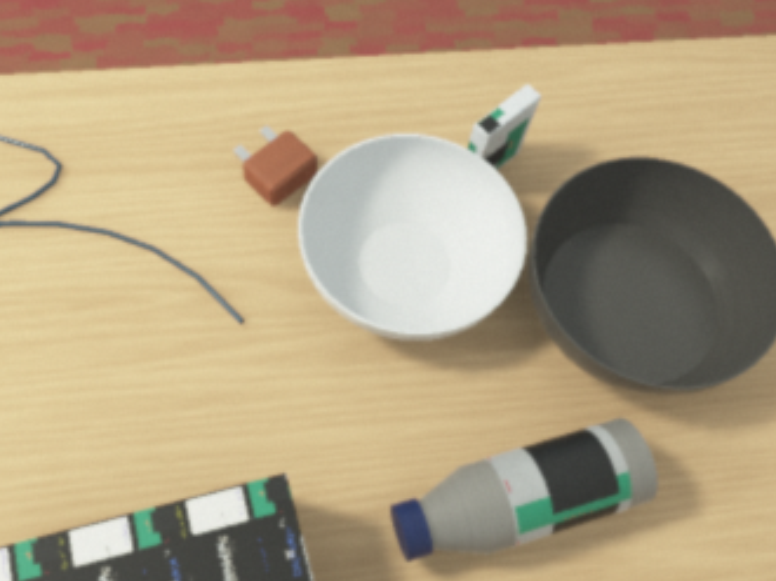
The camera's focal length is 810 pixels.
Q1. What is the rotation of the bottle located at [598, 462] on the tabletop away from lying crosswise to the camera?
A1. 18°

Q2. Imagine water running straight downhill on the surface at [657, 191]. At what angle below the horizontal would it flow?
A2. 70°

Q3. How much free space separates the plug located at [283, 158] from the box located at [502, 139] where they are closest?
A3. 91 mm

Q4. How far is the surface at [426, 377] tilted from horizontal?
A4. 0°

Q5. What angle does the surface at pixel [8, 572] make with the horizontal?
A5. 0°

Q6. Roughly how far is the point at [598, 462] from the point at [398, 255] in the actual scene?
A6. 176 mm

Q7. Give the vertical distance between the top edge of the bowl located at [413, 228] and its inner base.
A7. 42 mm

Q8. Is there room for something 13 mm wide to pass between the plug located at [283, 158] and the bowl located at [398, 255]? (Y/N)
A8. Y

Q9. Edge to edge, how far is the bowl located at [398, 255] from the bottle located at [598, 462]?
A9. 70 mm

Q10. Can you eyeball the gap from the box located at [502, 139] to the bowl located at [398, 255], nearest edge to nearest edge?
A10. 5 mm

